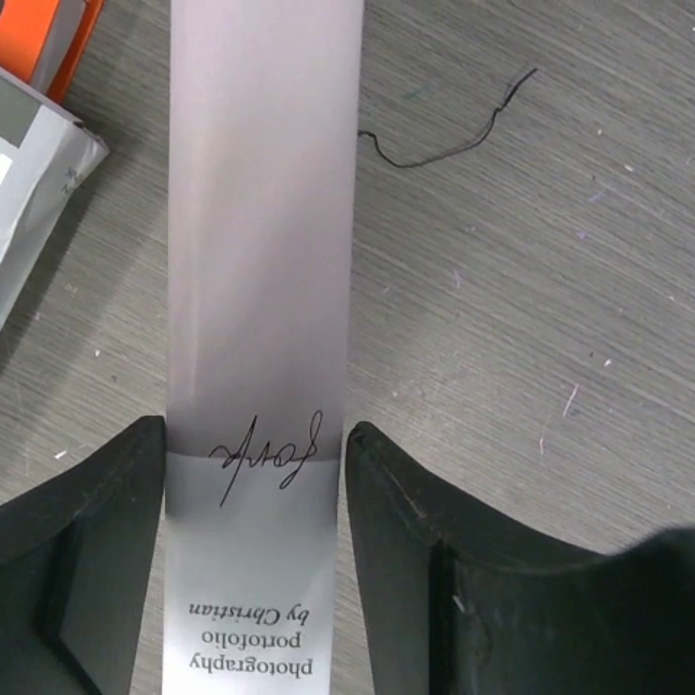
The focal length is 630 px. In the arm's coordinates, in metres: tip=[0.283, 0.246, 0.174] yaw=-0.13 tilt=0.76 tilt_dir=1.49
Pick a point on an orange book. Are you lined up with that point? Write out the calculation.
Orange book: at (26, 32)
Where the gripper would land if lowered vertically: (251, 431)
Gap right in the picture: about -0.099 m
Gap up in the picture: about 0.137 m
Picture right, in the arm's axes = (cos(yaw), sin(yaw)) = (cos(-0.13), sin(-0.13)) = (0.992, -0.130)
Picture up, in the arm's axes = (-sin(yaw), cos(yaw)) = (0.130, 0.992)
Move = gap right * picture right + gap up * picture up = -0.099 * (0.992, -0.130) + 0.137 * (0.130, 0.992) = (-0.080, 0.149) m
Target = tip + move = (0.283, 0.246) + (-0.080, 0.149) = (0.203, 0.395) m
Length of the move = sqrt((-0.080)^2 + 0.149^2) = 0.169 m
Lined up (within 0.02 m)? 0.169 >= 0.02, so no
